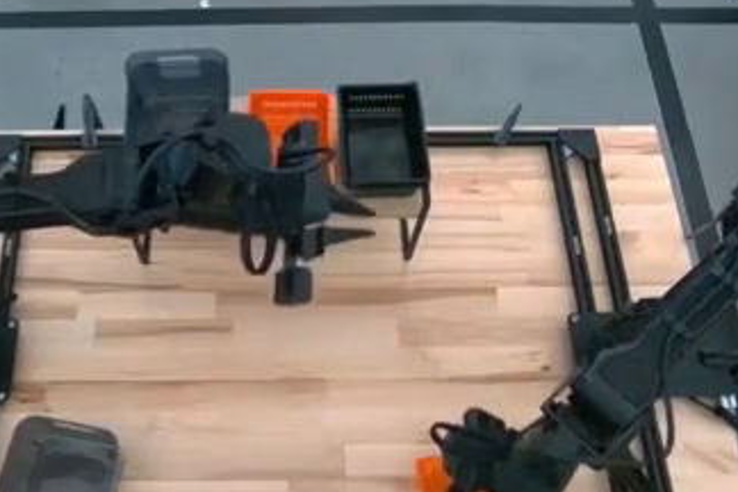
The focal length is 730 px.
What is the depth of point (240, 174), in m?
0.605
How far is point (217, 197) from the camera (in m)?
0.633
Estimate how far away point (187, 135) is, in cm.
59.2
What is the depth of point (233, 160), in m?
0.593
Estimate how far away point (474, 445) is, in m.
0.774
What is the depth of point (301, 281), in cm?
67.6
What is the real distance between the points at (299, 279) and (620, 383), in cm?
32.3
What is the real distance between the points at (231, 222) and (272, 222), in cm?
3.8
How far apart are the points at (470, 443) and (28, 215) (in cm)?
50.5
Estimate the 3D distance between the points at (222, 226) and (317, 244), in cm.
9.4
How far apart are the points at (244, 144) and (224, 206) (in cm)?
8.1
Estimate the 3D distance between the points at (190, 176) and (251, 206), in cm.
7.2
